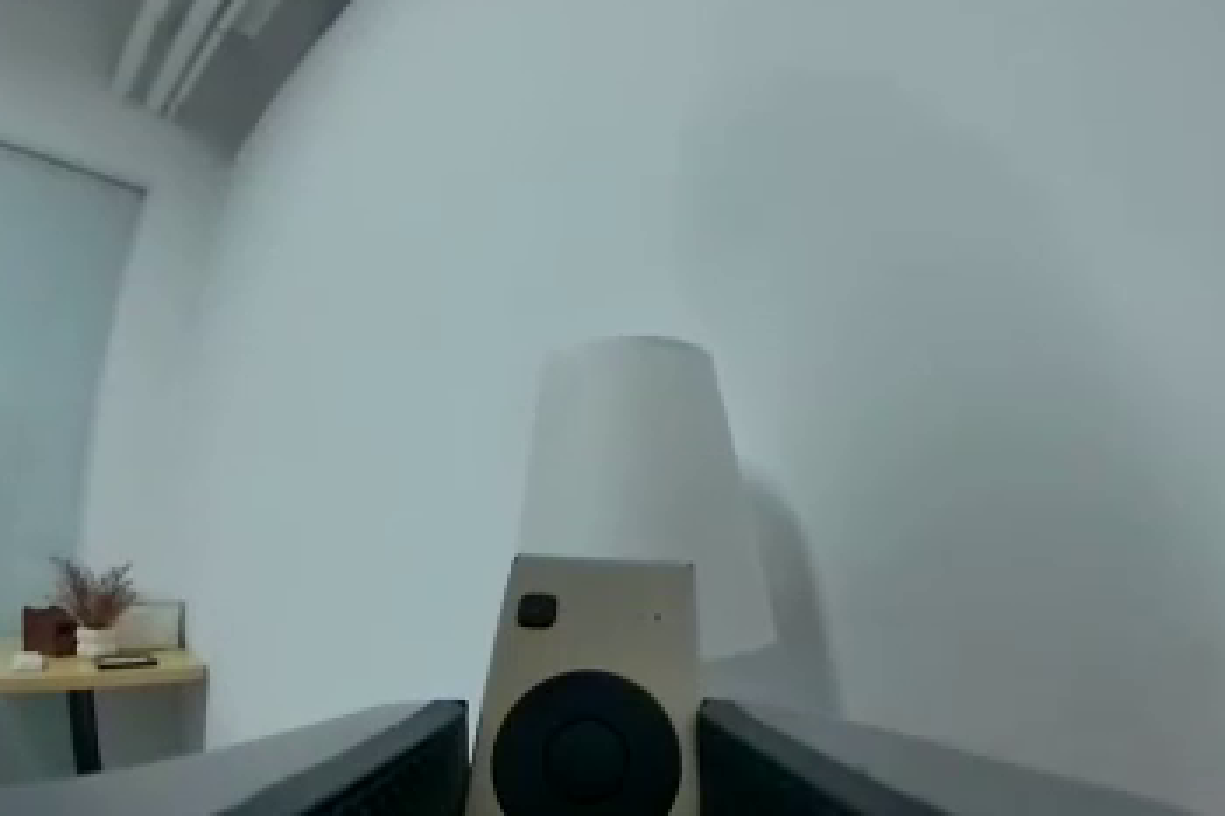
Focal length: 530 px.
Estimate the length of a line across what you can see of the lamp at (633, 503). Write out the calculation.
Real size ≈ 12.4 cm
Endpoints: (523, 525), (743, 483)
Apparent size = sqrt((743 - 523)^2 + (525 - 483)^2) = 224 px
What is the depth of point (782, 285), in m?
0.389
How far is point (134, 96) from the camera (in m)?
1.546
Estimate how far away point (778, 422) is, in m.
0.378
